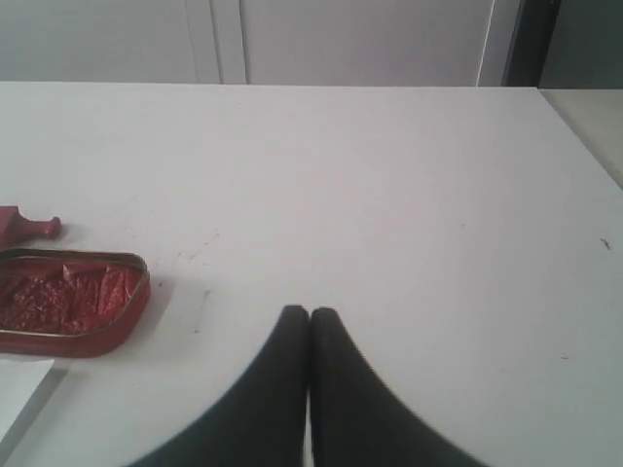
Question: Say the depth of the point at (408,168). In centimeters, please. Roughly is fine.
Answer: about 49 centimeters

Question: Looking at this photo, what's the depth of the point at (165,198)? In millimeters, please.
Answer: about 464 millimeters

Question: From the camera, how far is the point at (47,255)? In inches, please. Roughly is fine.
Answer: about 15 inches

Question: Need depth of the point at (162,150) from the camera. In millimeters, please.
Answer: about 542 millimeters

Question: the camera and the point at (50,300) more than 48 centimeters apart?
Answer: no

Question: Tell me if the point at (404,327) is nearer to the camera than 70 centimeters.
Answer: yes

